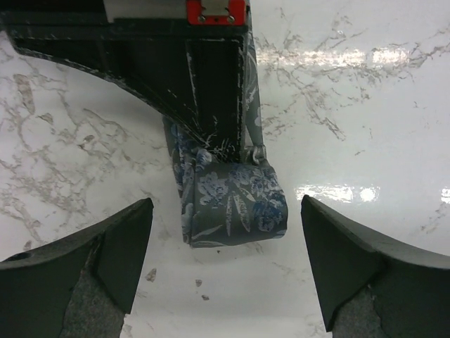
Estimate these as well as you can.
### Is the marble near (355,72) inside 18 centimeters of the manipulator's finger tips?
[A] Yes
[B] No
A

